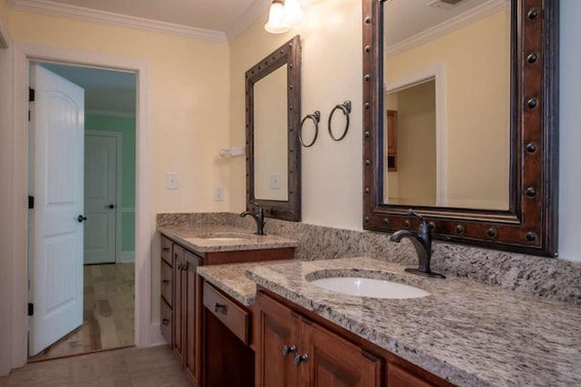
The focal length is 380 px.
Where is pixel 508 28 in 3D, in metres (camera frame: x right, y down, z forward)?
(0.57, -0.44, 1.03)

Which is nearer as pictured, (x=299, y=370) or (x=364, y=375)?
(x=364, y=375)

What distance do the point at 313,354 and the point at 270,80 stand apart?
70.2 inches

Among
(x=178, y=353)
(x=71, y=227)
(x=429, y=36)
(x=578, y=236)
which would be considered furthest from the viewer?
(x=71, y=227)

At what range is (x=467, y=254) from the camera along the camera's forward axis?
3.64 ft

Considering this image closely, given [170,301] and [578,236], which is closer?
[578,236]

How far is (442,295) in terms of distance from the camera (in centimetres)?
93

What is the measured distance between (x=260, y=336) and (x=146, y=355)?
173 centimetres

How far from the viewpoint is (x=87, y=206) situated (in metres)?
5.46

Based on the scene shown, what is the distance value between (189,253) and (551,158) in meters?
1.57

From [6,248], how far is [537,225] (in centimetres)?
265

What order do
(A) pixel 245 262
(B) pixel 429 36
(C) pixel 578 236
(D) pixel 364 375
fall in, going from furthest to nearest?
(A) pixel 245 262 > (B) pixel 429 36 > (C) pixel 578 236 > (D) pixel 364 375

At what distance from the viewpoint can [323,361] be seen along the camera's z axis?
2.85 ft

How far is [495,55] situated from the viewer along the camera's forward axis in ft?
3.51

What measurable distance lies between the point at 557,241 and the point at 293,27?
1.53 meters

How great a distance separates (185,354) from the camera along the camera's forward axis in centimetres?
205

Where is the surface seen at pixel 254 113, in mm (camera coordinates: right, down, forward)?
(-244, -533, 2535)

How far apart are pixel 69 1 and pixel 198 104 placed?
102 cm

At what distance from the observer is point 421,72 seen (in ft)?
4.33

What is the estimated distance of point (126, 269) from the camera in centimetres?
522

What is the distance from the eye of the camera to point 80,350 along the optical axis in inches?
101

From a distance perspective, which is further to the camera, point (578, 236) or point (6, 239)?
point (6, 239)

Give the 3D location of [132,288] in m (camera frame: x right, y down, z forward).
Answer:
(-1.75, 1.06, 4.19)
